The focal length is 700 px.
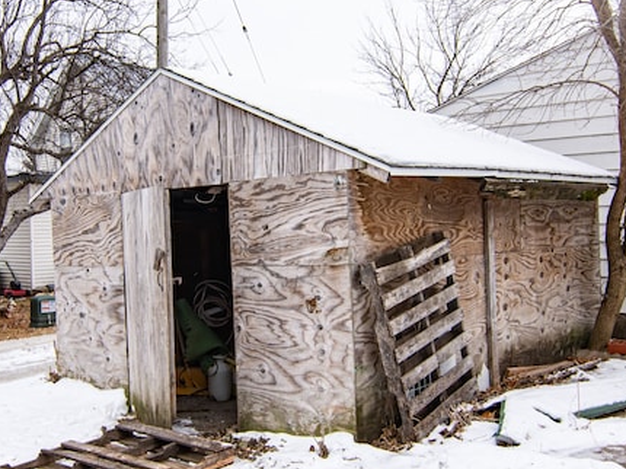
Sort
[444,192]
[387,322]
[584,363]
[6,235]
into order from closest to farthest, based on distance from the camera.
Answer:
1. [387,322]
2. [444,192]
3. [584,363]
4. [6,235]

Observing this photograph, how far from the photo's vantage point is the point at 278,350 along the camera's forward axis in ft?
18.7

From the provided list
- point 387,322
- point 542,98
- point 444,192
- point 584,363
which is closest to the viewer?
point 387,322

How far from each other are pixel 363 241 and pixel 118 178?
2866 millimetres

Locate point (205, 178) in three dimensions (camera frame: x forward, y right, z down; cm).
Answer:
(623, -95, -50)

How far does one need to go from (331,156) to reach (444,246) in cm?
155

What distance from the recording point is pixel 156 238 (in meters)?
6.31

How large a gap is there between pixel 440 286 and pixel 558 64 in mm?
5042

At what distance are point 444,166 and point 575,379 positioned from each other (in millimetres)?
2994

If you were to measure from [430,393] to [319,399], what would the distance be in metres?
0.89

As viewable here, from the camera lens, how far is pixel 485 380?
686cm

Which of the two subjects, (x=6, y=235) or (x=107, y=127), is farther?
(x=6, y=235)

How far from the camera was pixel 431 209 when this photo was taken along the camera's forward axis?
249 inches

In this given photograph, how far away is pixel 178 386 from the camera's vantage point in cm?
776

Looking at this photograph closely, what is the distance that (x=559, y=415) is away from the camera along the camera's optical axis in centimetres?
570

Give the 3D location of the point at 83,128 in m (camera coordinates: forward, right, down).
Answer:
(15.10, -4.96, -2.28)

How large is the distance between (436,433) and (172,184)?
3.20 metres

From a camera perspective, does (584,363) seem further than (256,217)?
Yes

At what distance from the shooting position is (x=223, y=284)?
8666mm

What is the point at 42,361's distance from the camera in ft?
33.2

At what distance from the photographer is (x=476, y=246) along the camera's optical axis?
695cm

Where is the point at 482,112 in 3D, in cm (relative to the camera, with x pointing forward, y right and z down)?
(959, 227, -163)

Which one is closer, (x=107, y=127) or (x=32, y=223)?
(x=107, y=127)
